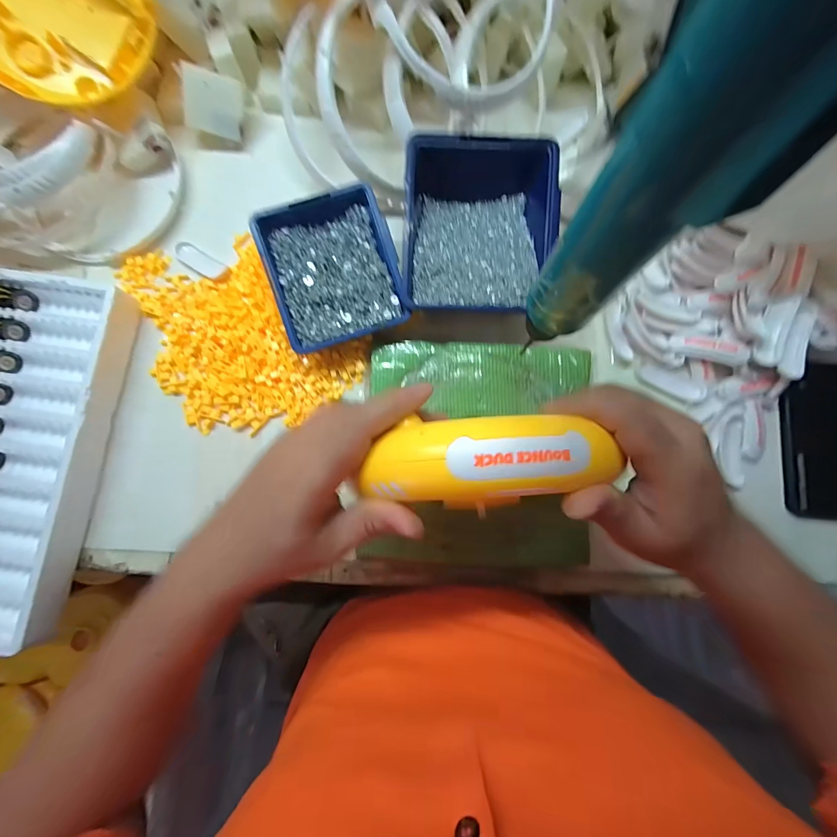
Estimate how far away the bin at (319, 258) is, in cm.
36.5
